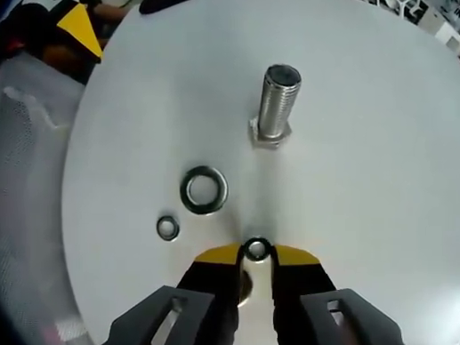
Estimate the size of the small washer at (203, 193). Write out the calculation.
Actual size ≈ 3.5 cm
Edge pixels: (203, 165), (203, 214)
Size in pixels = 214 - 165 = 49 px
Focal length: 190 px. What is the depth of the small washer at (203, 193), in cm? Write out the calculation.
Distance = focal length * actual size / size in pixels = 190 * 3.5 / 49 = 13.6 cm
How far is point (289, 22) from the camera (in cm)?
19.9
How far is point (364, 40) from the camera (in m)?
0.20
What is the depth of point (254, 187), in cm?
13.3
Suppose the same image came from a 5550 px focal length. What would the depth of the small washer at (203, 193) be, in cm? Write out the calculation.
Distance = focal length * actual size / size in pixels = 5550 * 3.5 / 49 = 396.4 cm
